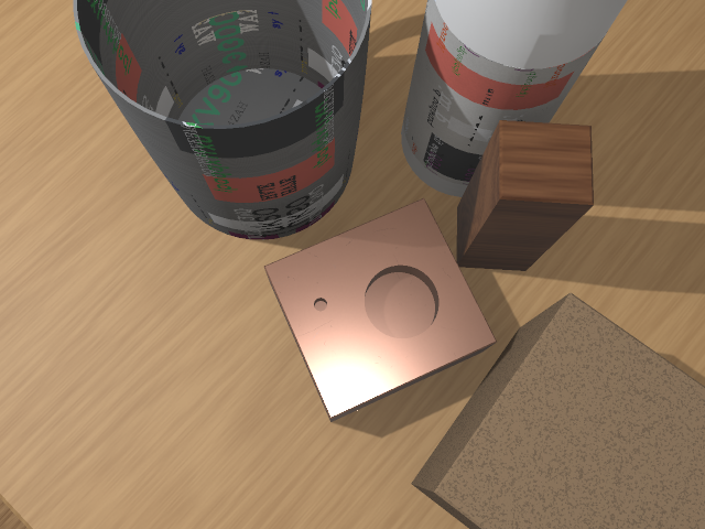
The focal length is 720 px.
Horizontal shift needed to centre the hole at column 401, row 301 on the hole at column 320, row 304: 1.3 in
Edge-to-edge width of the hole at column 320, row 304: 0.2 in
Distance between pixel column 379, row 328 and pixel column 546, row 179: 3.8 in
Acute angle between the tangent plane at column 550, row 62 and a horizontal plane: 90°
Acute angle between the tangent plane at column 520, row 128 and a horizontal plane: 2°
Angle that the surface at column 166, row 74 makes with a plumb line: 2°
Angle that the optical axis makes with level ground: 75°
